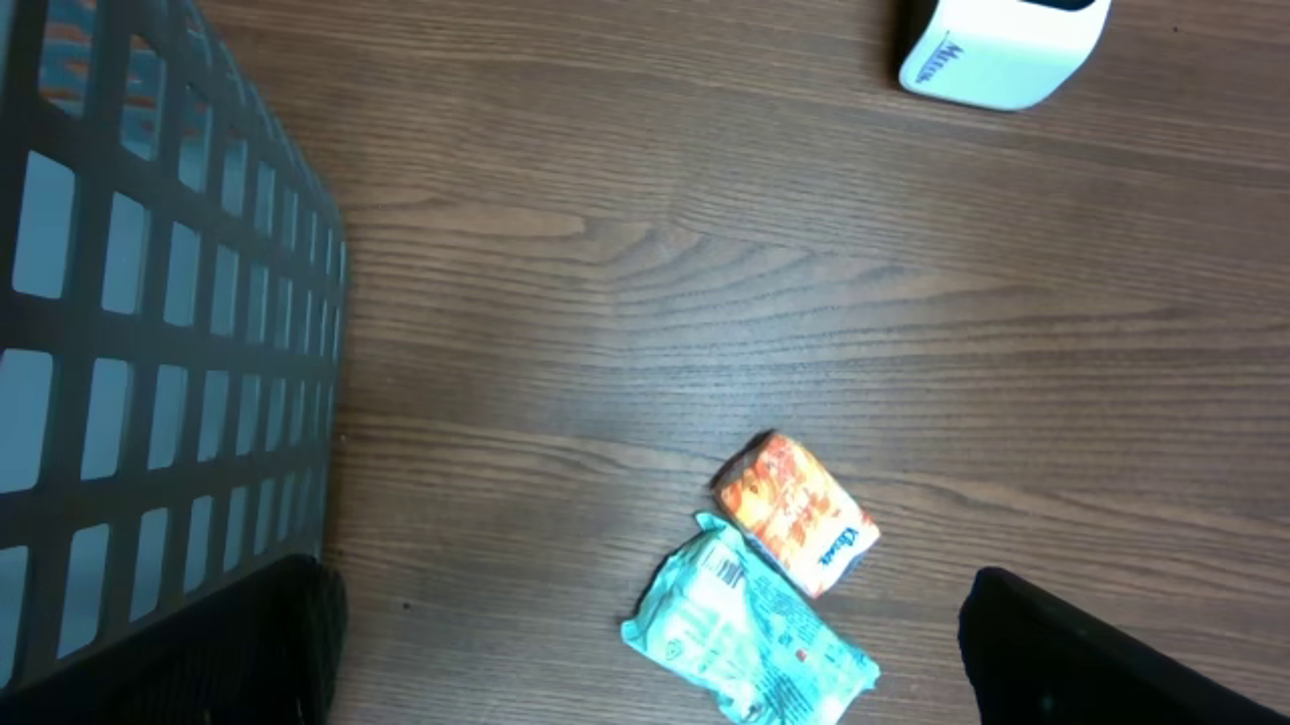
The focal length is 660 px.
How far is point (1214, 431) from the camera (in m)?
0.392
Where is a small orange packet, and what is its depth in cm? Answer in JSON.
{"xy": [795, 512], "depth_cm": 33.7}
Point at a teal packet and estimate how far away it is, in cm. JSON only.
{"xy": [728, 627], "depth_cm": 33.6}
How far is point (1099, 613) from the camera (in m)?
0.378
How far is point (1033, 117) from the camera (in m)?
0.397
